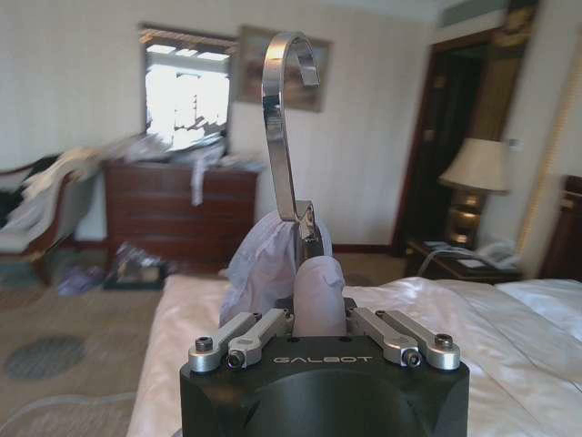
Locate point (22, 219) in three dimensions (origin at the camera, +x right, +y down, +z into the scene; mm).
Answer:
(-1873, -22, 2456)

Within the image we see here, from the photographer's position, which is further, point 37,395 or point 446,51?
point 446,51

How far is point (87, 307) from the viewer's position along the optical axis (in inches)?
93.19

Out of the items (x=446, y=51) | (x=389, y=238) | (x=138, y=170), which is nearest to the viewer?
(x=138, y=170)

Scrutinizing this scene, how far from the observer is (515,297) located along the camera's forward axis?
1.752 metres

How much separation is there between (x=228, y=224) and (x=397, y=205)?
1.892 meters

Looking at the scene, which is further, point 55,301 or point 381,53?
point 381,53

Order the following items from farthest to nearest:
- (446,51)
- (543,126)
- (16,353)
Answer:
(446,51) → (543,126) → (16,353)

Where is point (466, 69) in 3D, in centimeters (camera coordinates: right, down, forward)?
(160.5, -141.4, 327.8)

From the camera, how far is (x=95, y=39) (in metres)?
2.798

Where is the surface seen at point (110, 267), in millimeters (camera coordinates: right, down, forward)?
(-1417, 343, 2769)

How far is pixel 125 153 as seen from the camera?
272.0 cm

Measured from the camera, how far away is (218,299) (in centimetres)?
143.2

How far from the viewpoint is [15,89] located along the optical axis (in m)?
2.777

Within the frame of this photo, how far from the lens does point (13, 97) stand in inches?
109.83

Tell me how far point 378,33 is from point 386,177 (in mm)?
1365

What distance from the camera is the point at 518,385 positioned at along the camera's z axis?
1.091 metres

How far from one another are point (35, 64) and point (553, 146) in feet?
12.143

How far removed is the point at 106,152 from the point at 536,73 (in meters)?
3.073

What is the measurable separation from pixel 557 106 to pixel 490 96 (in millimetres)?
554

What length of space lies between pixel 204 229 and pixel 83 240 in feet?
3.877

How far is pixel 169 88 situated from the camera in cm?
299.2

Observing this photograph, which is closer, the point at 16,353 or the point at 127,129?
the point at 16,353
